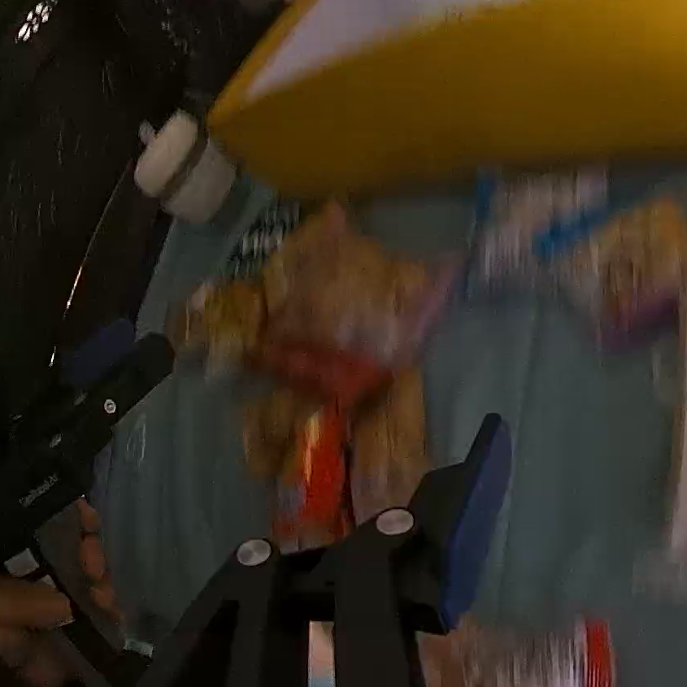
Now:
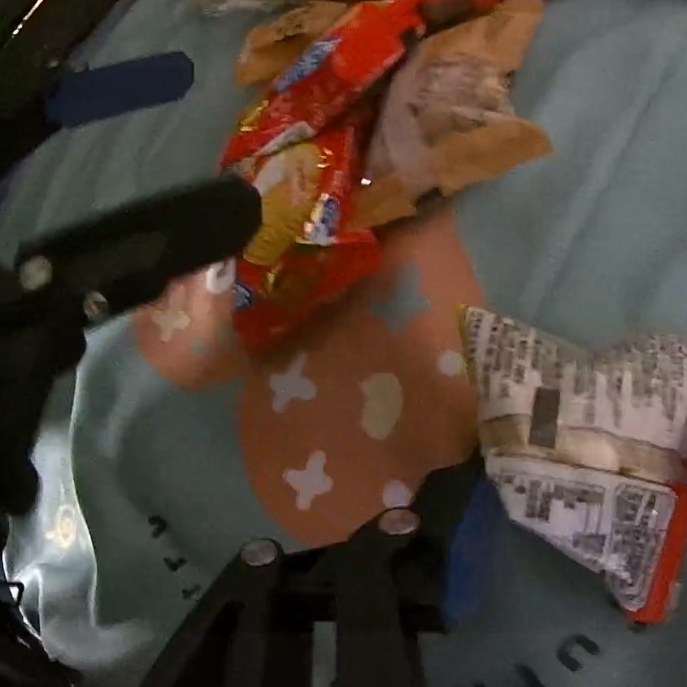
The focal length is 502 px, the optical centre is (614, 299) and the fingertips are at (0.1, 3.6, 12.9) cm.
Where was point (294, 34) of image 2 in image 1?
[271, 436]
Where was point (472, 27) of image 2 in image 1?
[380, 421]
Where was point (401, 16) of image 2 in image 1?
[331, 441]
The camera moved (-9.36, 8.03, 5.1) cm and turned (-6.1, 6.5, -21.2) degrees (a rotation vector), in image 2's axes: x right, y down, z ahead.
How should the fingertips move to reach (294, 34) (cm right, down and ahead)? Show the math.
Match in image 1: (271, 436)
Lens distortion: too large to triangulate
Estimated depth: about 15.0 cm
Right of the camera: about -12.9 cm
Down from the camera: about -10.6 cm
From the fingertips = (right, down, depth) - fingertips = (-12.9, -10.6, 15.0) - (0.1, 3.6, 12.9) = (-13.0, -14.2, 2.1) cm
If I closed now, would that point be between the fingertips? no
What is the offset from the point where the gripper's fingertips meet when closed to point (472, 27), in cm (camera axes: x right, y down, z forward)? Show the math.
Match in image 1: (380, 421)
Lens distortion: too large to triangulate
Estimated depth: about 14.5 cm
Right of the camera: about -4.7 cm
Down from the camera: about -9.1 cm
From the fingertips = (right, down, depth) - fingertips = (-4.7, -9.1, 14.5) - (0.1, 3.6, 12.9) = (-4.8, -12.7, 1.6) cm
If I closed now, would that point be between the fingertips? no
